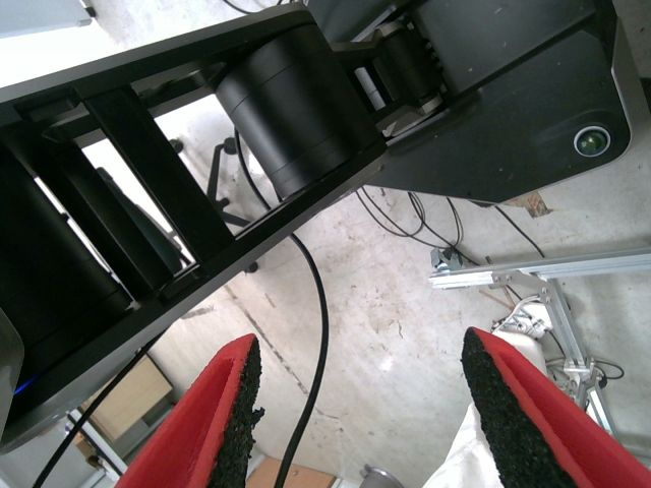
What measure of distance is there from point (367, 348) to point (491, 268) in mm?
921

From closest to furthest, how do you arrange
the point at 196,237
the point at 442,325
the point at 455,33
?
the point at 196,237
the point at 455,33
the point at 442,325

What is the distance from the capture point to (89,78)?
0.781 feet

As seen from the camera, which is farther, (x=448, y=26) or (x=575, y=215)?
(x=575, y=215)

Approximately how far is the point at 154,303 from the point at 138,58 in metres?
0.16

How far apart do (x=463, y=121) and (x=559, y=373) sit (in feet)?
2.76

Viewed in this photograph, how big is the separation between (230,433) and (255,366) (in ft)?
0.07

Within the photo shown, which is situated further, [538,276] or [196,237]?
[538,276]

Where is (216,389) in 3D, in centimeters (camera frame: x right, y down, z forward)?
(-2.2, 2.8, 7.7)

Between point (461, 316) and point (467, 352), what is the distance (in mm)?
1401

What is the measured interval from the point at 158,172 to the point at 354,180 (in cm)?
16.9

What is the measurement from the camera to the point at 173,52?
10.66 inches

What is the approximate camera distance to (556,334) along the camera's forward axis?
1.07 metres

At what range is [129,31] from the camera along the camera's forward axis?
159.7 centimetres

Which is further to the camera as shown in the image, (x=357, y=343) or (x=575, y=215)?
(x=357, y=343)

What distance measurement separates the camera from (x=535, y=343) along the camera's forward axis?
3.819 ft

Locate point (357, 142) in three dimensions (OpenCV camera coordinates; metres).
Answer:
(0.027, -0.100, 0.365)

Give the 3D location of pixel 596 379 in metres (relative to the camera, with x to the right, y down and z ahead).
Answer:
(0.747, 0.360, 1.080)

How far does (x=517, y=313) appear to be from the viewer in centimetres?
121.9

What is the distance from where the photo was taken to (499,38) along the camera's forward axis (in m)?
0.66

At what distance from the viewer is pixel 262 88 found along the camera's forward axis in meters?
0.34

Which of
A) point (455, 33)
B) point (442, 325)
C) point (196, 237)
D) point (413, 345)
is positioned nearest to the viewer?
point (196, 237)

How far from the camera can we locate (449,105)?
72.0 centimetres
